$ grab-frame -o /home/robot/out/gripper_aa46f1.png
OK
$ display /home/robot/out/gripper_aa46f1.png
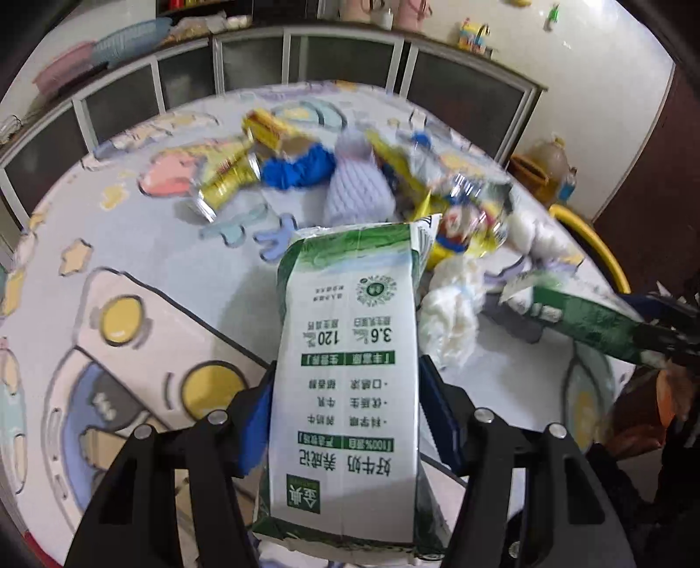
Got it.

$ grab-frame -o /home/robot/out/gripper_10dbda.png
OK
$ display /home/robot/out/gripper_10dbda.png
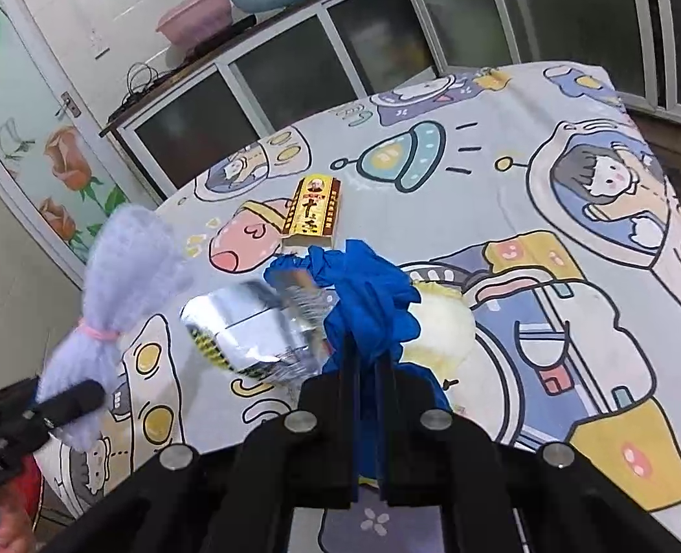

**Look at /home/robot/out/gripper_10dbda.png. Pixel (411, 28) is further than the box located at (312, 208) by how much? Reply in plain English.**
Looks like 1138 mm.

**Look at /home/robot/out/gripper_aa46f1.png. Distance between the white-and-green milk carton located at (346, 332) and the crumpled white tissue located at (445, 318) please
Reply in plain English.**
I'd say 86 mm.

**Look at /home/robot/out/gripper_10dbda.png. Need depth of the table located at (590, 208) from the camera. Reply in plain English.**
The table located at (590, 208) sits about 312 mm away.

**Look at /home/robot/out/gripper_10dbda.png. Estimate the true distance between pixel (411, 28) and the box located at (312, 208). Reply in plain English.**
roughly 1611 mm

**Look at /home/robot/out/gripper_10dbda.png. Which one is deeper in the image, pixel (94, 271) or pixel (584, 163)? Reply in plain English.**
Pixel (584, 163) is further away.

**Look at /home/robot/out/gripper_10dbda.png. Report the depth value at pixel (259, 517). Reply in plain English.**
58 mm.

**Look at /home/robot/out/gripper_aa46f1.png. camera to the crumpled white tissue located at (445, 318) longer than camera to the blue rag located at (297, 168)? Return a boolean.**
false

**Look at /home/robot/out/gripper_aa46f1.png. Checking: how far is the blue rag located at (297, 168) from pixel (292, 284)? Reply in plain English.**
It comes to 185 mm.

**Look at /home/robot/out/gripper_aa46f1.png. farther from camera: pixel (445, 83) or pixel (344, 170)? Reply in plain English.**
That would be pixel (445, 83).

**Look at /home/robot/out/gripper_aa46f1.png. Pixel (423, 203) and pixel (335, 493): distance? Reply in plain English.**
Estimated: 210 mm.

